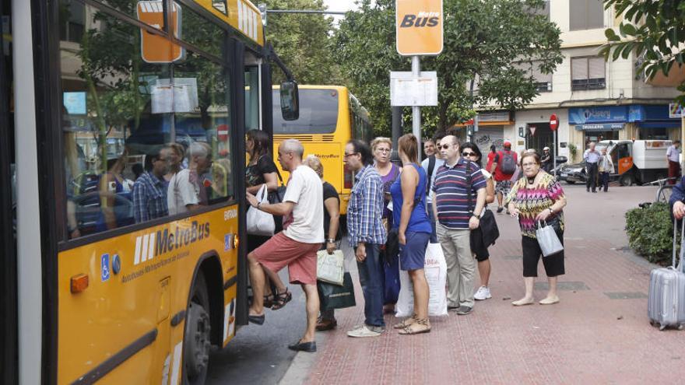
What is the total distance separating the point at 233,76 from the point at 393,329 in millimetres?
3160

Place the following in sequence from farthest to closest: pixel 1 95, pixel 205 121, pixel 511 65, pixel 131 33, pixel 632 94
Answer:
pixel 632 94 → pixel 511 65 → pixel 205 121 → pixel 131 33 → pixel 1 95

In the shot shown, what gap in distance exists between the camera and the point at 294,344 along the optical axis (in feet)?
25.6

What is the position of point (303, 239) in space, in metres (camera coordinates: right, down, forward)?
(-0.31, 0.38, 7.20)

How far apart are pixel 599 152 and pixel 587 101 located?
694 inches

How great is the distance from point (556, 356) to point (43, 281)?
4891 millimetres

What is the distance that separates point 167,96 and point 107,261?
1322mm

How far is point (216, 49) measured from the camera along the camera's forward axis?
6066mm

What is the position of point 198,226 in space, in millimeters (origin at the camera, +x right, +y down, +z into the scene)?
(-889, 211, 5449)

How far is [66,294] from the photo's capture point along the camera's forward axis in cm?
341

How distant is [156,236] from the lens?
4574mm

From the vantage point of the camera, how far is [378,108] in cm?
3064

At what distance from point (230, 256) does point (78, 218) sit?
282 cm

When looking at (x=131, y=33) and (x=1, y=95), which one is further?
(x=131, y=33)

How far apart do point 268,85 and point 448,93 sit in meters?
16.6

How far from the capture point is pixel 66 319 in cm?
341

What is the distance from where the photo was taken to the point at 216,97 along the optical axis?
5992 mm

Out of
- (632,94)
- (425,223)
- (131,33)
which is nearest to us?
(131,33)

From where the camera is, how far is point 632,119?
153 feet

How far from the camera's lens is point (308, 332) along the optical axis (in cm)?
753

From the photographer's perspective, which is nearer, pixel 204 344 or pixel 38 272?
pixel 38 272

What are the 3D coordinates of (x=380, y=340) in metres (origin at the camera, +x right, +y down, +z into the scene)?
(0.34, 1.33, 7.96)

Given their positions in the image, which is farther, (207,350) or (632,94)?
(632,94)
